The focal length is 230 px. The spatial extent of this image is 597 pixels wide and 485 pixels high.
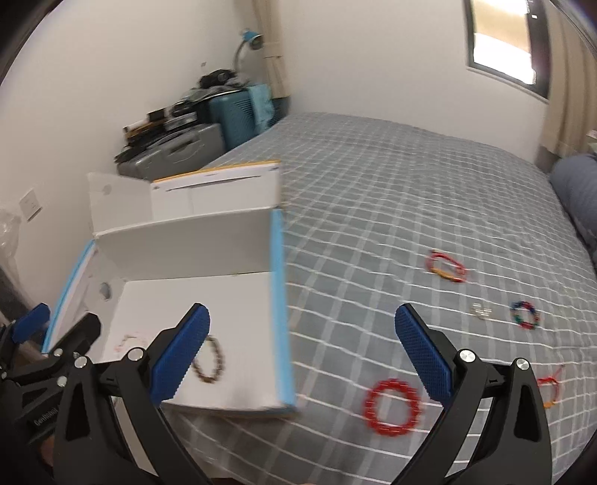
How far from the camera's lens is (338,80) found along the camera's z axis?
0.990m

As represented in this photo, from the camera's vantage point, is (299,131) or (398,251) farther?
(299,131)

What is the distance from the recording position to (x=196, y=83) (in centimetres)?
88.1

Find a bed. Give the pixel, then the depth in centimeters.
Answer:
(373, 179), 64.8 centimeters

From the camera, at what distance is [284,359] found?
6.05 inches

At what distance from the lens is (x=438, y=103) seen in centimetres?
83.5

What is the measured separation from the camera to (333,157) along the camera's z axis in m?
0.789

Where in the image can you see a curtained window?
(500, 41)

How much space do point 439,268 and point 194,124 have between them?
3.442 feet

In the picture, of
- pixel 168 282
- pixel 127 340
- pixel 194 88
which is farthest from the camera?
pixel 194 88

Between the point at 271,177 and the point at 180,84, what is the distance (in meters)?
0.884

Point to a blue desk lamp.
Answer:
[251,40]

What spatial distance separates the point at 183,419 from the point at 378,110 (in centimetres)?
133.5

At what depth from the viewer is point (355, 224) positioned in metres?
0.471

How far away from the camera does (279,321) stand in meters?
0.176

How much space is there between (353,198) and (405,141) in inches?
21.43

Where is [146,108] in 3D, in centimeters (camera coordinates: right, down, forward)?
(-71.6, -60.7, 71.9)

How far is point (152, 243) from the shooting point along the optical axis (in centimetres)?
30.4

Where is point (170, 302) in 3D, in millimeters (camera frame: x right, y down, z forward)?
(-222, 99, 324)

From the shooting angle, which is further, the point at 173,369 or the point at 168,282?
the point at 168,282
